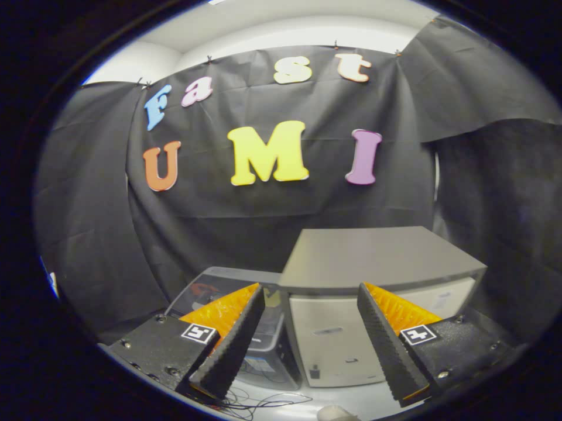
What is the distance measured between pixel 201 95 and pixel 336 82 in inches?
29.45

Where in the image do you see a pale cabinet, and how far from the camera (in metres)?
(333, 345), 0.273 metres

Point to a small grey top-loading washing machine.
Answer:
(263, 351)

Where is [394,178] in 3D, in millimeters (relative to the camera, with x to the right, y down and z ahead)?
(503, -170, 729)

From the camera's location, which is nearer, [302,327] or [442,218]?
[302,327]

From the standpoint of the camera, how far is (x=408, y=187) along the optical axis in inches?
27.65

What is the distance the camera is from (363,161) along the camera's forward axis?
0.762 metres

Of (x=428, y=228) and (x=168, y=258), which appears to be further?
(x=168, y=258)

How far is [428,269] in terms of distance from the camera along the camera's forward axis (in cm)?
22.1

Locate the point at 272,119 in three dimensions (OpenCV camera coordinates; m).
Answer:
(-0.058, -0.482, 0.783)

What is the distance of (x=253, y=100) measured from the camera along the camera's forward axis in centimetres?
77.5

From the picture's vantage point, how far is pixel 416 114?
23.53 inches

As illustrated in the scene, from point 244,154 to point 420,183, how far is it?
0.827 meters

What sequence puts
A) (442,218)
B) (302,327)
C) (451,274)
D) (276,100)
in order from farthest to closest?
(276,100) → (442,218) → (302,327) → (451,274)

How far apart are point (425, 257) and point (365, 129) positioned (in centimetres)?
71.5

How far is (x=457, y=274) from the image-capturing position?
0.182 meters

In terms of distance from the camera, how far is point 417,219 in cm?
70.8

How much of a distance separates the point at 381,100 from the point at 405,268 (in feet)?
2.876

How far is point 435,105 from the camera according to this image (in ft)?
1.472
